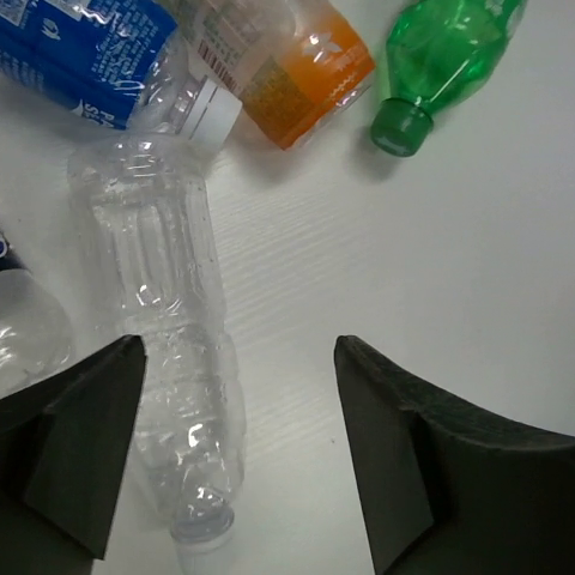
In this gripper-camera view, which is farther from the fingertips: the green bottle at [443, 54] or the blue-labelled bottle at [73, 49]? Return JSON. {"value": "green bottle"}
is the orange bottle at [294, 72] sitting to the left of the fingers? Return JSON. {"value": false}
